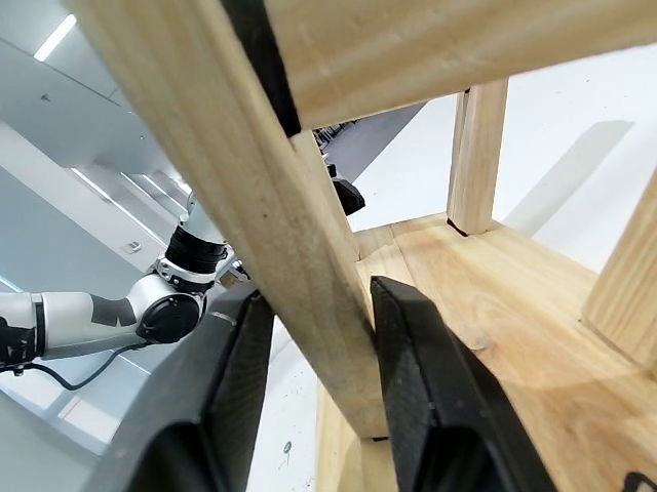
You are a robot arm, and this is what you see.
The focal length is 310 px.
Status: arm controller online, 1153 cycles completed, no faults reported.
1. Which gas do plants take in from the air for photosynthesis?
Carbon dioxide
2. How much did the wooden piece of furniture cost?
Can't tell from the photo
3. I want to know how far point (368, 28) is from the leg @ (237, 174). Round it. Answer in a sentence.
The actual distance between point (368, 28) and the leg @ (237, 174) is close to 0.04 m.
4. How far from the camera would you say the leg @ (237, 174) is? Round it. Answer in a sentence.
Measured from the camera, the leg @ (237, 174) is 0.06 m away.
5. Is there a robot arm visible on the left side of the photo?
Yes, there is
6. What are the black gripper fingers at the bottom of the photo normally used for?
Grasping and holding objects
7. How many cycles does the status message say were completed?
1153 cycles
